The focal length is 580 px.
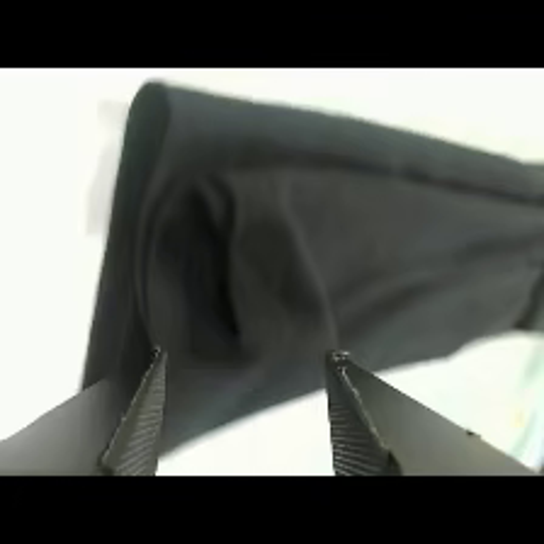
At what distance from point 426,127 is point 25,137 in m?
0.219

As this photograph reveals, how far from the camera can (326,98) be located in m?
0.250

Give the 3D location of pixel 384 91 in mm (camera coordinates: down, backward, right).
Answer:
(-91, -278, 63)

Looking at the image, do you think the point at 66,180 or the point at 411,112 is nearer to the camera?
the point at 66,180

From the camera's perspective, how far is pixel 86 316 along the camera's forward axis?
0.677 feet

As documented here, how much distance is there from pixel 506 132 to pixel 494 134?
13 mm

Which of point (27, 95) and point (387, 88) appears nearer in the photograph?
point (27, 95)

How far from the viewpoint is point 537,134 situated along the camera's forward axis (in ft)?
1.390

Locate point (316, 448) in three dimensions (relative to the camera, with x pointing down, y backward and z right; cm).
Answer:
(10.4, -36.2, 3.9)

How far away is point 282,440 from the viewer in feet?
1.080

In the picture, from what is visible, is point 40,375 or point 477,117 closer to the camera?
point 40,375

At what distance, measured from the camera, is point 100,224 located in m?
0.197

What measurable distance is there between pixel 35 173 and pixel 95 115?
0.085 feet

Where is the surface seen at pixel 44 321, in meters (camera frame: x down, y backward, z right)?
(0.014, -0.196, -0.070)

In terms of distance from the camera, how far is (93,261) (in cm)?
20.0

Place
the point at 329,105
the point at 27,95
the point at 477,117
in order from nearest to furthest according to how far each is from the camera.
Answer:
the point at 27,95, the point at 329,105, the point at 477,117

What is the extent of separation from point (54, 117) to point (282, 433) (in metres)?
0.218

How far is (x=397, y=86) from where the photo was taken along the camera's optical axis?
28.4cm

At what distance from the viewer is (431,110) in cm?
31.2

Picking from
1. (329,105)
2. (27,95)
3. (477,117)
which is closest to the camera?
(27,95)

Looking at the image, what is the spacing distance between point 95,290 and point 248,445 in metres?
0.142

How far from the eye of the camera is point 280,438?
32.7 centimetres

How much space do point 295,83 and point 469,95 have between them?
0.497 ft
